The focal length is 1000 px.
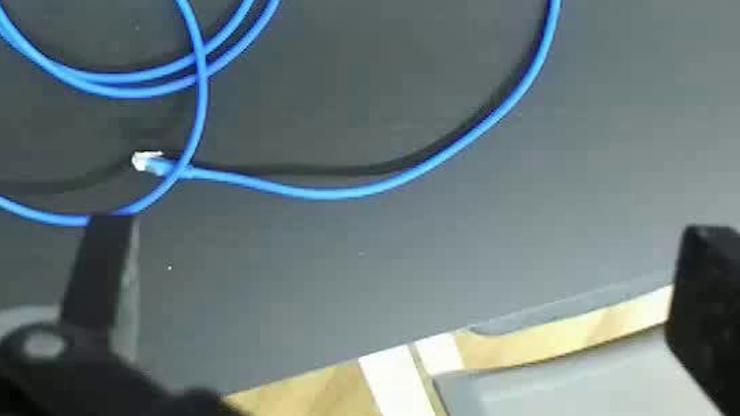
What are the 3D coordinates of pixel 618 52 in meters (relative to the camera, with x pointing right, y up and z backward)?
(0.159, 0.102, -0.679)

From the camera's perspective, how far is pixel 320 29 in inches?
24.62

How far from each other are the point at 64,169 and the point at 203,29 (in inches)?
5.30

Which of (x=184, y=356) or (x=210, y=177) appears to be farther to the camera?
(x=184, y=356)

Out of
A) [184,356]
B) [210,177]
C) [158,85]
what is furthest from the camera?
[184,356]

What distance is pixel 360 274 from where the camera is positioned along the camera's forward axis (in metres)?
0.733

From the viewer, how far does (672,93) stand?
70.4 cm

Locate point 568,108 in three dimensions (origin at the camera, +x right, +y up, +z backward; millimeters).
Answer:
(130, 68, -694)

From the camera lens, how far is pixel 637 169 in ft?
2.403

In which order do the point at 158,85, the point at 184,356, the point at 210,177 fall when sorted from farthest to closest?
1. the point at 184,356
2. the point at 210,177
3. the point at 158,85

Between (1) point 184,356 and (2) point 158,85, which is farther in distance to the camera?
(1) point 184,356

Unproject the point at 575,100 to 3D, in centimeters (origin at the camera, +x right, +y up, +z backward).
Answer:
(13.4, 7.3, -69.1)

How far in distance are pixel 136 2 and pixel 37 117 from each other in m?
0.102

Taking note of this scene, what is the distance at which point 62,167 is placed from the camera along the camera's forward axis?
2.095ft

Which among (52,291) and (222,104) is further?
(52,291)

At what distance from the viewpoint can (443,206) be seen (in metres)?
0.715

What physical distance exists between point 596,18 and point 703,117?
0.381 feet

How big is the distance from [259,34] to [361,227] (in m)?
0.166

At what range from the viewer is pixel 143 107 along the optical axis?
62.8cm

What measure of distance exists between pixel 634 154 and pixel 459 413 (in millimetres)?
410

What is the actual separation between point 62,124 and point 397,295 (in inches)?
10.91

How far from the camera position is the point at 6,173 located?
633mm

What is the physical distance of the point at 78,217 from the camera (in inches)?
25.98
